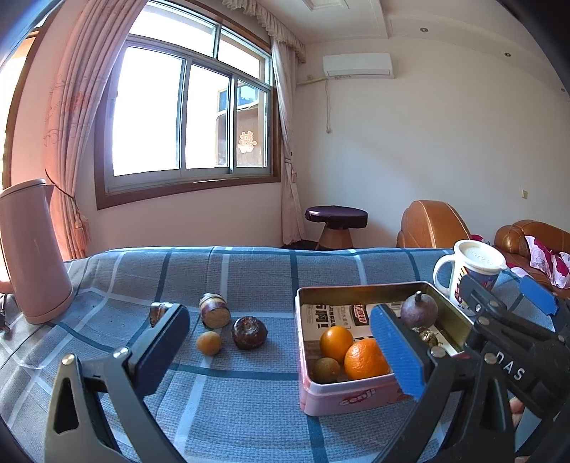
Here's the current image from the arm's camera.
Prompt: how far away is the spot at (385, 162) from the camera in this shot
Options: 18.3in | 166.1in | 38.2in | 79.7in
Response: 79.7in

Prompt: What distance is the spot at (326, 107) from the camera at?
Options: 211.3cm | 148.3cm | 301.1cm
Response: 211.3cm

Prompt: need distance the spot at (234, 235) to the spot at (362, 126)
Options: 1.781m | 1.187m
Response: 1.781m

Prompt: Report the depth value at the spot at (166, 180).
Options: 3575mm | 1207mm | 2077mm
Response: 1207mm

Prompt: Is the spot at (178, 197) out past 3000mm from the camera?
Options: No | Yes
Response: No

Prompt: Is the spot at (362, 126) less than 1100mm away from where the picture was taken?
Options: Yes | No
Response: No

